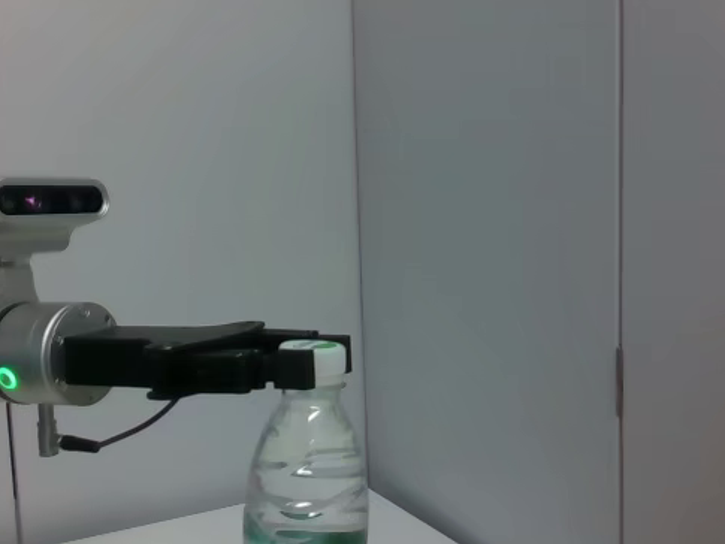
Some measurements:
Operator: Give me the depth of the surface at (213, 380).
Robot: approximately 452 mm
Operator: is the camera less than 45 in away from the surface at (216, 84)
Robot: yep
